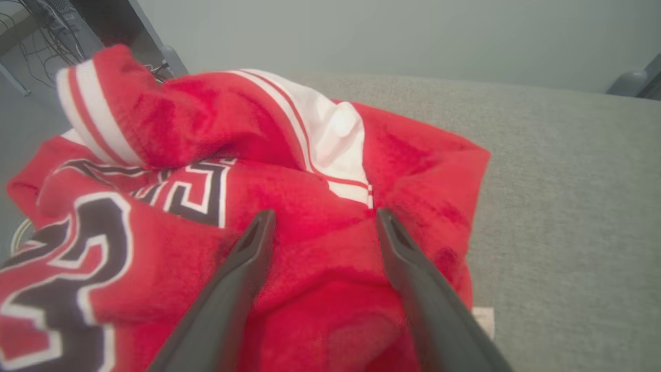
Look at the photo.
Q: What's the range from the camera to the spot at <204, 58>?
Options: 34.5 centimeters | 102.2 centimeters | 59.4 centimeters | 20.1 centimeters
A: 59.4 centimeters
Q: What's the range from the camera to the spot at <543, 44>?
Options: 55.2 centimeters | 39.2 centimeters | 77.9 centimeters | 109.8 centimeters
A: 39.2 centimeters
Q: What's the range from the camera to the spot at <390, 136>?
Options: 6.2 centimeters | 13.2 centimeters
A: 13.2 centimeters
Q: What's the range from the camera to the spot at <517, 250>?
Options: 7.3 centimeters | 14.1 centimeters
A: 14.1 centimeters
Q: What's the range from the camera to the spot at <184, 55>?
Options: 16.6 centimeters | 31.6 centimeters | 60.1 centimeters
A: 60.1 centimeters
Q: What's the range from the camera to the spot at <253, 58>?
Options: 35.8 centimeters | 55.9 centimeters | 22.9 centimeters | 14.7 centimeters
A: 55.9 centimeters
